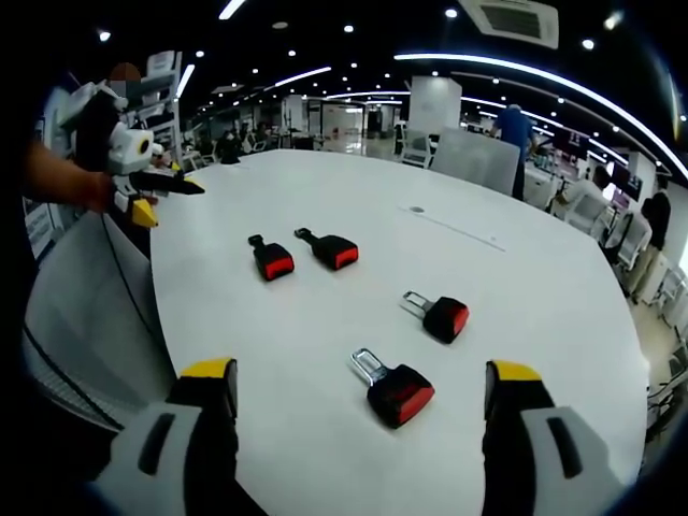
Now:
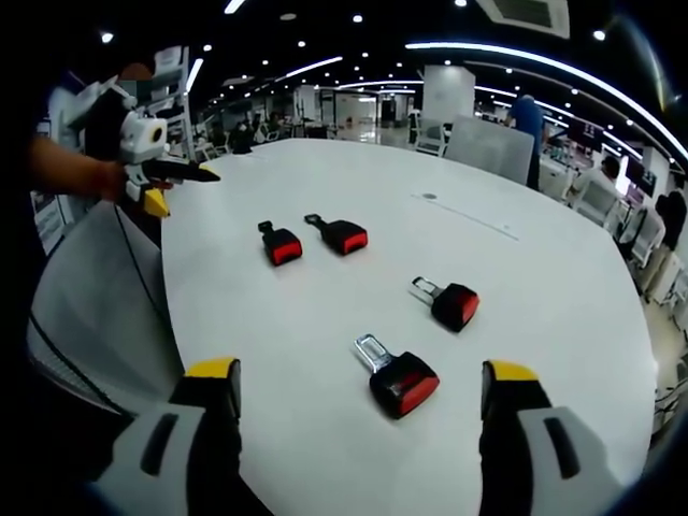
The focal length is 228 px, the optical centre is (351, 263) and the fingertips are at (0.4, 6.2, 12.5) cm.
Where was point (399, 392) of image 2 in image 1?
[396, 403]
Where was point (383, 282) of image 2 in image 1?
[374, 296]
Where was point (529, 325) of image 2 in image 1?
[518, 333]
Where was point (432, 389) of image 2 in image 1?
[428, 399]
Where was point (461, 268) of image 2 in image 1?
[450, 280]
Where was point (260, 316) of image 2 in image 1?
[254, 330]
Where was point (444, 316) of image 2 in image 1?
[435, 329]
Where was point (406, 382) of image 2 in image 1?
[403, 393]
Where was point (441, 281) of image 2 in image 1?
[431, 294]
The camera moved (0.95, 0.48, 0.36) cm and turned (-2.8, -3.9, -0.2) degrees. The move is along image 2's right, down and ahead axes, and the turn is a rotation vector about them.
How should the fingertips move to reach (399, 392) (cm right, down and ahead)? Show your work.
In image 1: (396, 403)
Lens distortion: too large to triangulate
Depth by eye ≈ 15.6 cm
Right of the camera ≈ 3.7 cm
Down from the camera ≈ 10.2 cm
From the fingertips = (right, down, depth) - fingertips = (3.7, 10.2, 15.6) - (0.4, 6.2, 12.5) = (3.3, 4.0, 3.1) cm
Between the fingers? no
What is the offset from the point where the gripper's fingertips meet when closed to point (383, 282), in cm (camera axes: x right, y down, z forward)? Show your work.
In image 1: (374, 296)
Lens distortion: small
With the camera's turn undone = (374, 296) rotated by (2.8, 3.9, 0.2) degrees = (390, 285)
Parallax in x = 390 - 383 = 7 px, too small to triangulate
Depth by eye ≈ 29.8 cm
Right of the camera = (x - centre x) · depth / focal length = (383 - 351) · 29.8 / 228 = 4.2 cm
Down from the camera = (y - centre y) · depth / focal length = (282 - 263) · 29.8 / 228 = 2.5 cm
From the fingertips = (right, down, depth) - fingertips = (4.2, 2.5, 29.8) - (0.4, 6.2, 12.5) = (3.8, -3.7, 17.3) cm
Between the fingers? no
